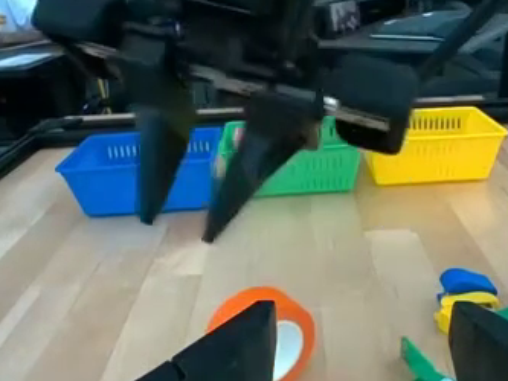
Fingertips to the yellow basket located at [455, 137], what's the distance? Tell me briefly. It measures 442 millimetres.
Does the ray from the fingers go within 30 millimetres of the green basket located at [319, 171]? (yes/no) No
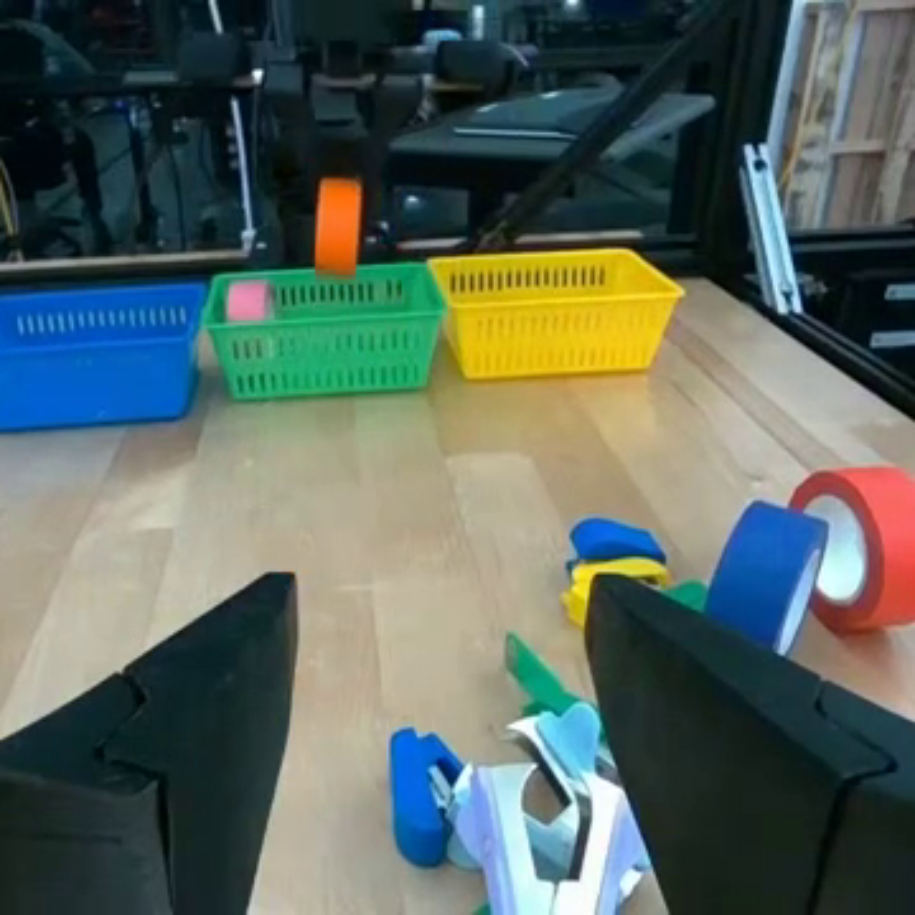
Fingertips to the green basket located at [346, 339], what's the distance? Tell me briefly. It measures 404 millimetres.
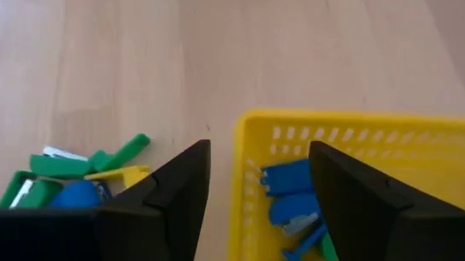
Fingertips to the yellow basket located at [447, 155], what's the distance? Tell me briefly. It measures 116 millimetres.
